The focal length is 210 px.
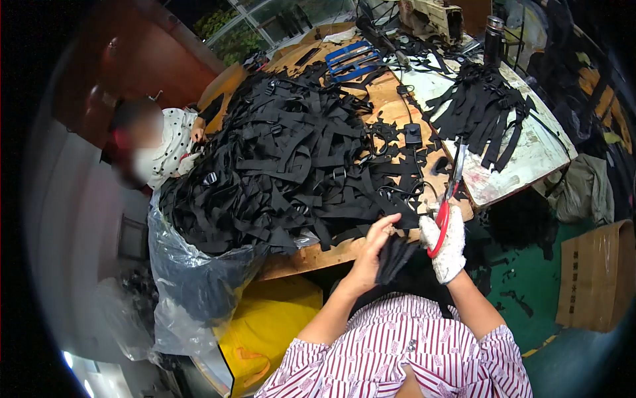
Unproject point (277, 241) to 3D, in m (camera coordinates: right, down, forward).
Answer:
(-0.142, 0.091, 0.468)

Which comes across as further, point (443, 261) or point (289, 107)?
point (289, 107)

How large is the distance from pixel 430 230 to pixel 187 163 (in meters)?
1.09

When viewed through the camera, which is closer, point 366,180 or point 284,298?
point 366,180

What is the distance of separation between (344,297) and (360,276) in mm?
53

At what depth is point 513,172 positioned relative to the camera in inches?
15.19

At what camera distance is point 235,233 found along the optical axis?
0.46 meters

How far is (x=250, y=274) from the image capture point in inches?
21.23

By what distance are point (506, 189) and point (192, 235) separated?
32.60 inches

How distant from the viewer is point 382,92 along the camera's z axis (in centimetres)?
63.6

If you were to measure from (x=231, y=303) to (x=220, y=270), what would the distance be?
0.16 m

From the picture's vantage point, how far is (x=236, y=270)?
0.48 m

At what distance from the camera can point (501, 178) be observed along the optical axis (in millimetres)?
399

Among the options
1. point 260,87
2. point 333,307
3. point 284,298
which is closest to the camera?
point 333,307

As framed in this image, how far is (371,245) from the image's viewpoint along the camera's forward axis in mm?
341

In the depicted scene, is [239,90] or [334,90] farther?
[239,90]

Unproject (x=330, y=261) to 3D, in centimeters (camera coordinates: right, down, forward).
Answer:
(-1.8, 15.5, 53.5)

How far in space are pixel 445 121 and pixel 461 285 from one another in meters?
0.44

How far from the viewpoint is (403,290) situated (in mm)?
475

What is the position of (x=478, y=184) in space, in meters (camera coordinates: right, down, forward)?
(0.358, -0.047, 0.427)

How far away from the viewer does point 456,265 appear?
296 mm

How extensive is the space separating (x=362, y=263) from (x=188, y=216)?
0.47 meters

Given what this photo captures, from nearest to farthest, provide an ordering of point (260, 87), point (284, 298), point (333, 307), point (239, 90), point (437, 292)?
point (333, 307)
point (437, 292)
point (260, 87)
point (284, 298)
point (239, 90)
